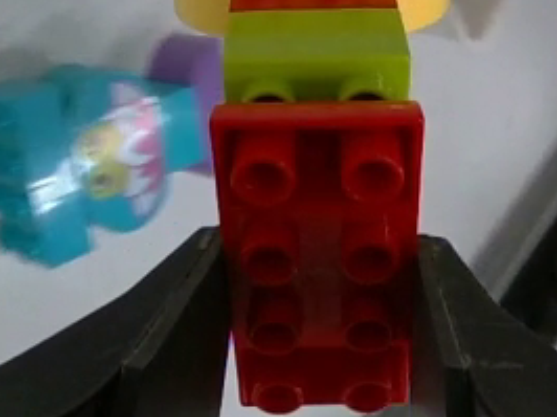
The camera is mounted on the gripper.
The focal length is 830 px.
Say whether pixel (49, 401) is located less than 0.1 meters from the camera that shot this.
Yes
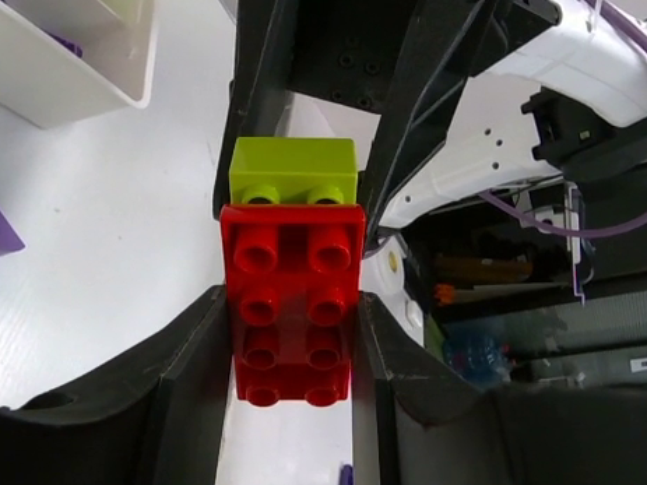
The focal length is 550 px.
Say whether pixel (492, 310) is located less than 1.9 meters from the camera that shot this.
No
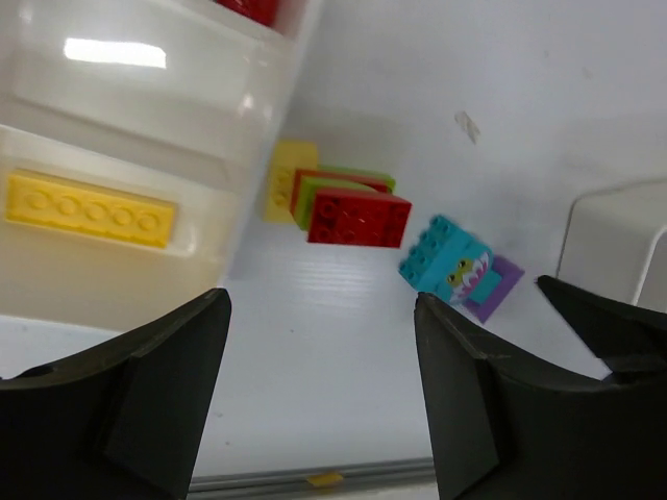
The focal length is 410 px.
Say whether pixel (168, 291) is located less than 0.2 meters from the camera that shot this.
No
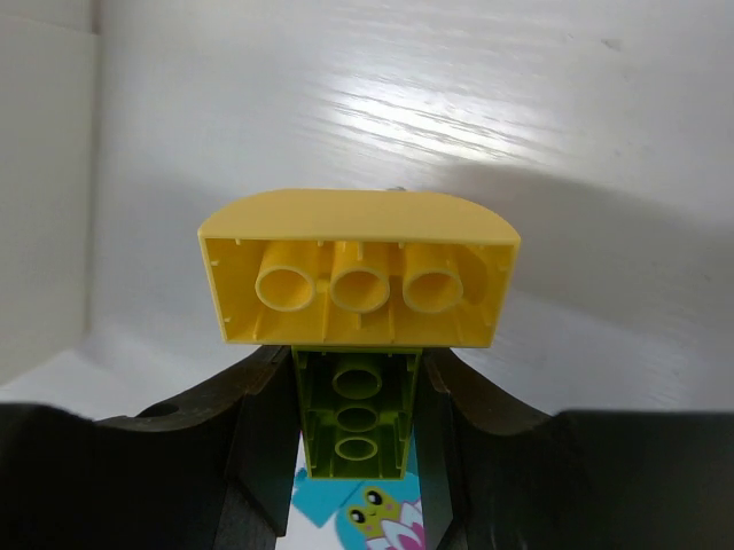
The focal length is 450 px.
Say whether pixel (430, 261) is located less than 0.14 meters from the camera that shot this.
Yes
